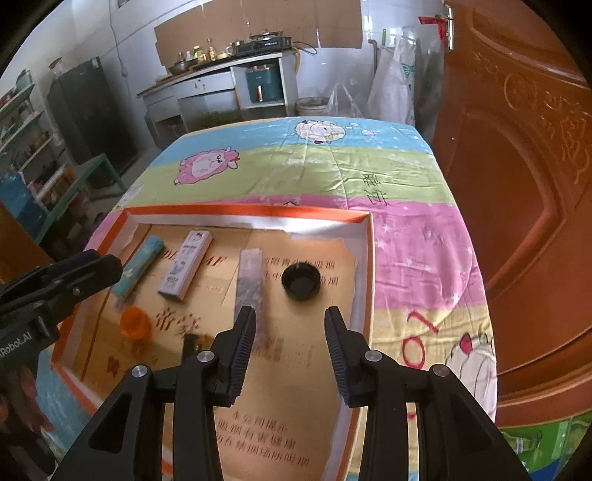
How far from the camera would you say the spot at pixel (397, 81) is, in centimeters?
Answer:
79.1 centimeters
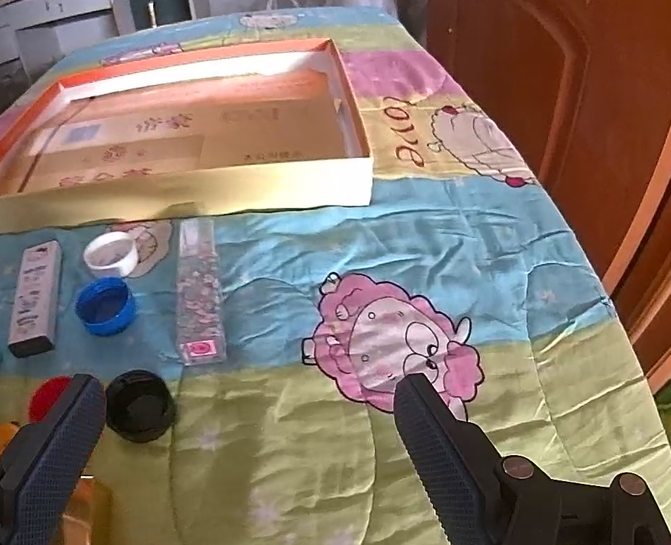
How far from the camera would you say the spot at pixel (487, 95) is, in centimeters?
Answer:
80.7 centimeters
